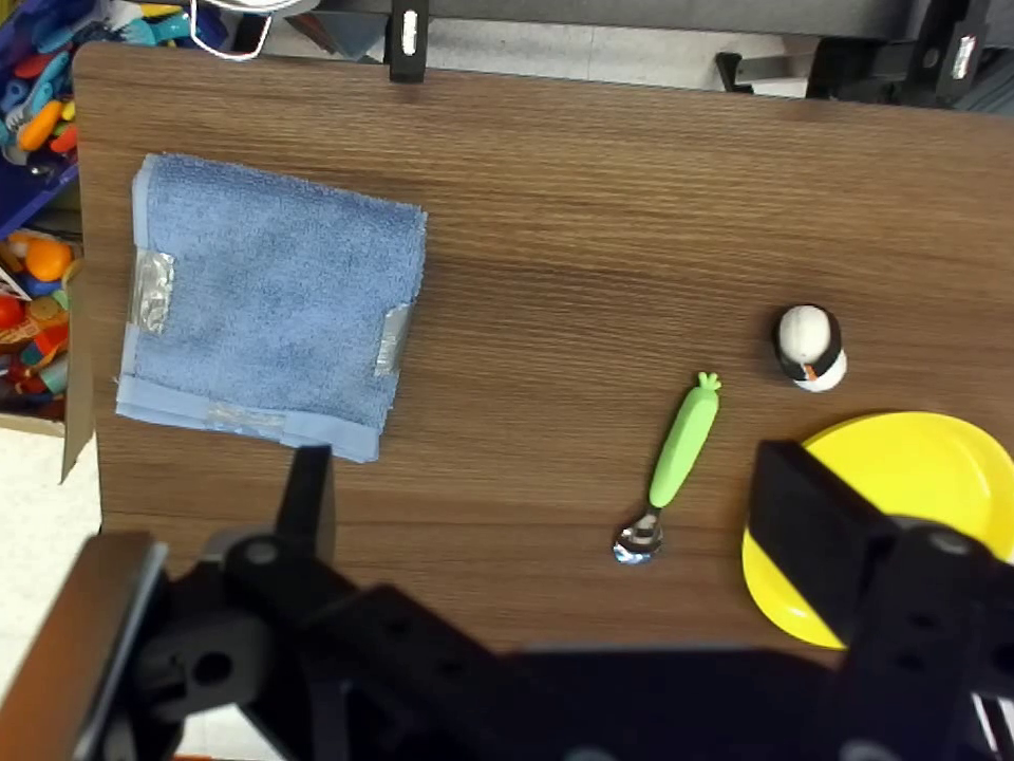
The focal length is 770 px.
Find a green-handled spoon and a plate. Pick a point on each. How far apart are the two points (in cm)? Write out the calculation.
Green-handled spoon: at (684, 444), depth ~ 50.8 cm
Plate: at (928, 466), depth ~ 52.1 cm
Offset across the image ~ 16.9 cm
Depth offset = 52.1 - 50.8 = 1.3 cm
Straight-line distance = sqrt(offset across the image**2 + depth offset**2) = sqrt(16.9**2 + 1.3**2) = 16.9 cm
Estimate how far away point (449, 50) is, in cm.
102.9
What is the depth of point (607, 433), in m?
0.520
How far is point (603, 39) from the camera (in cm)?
103.8
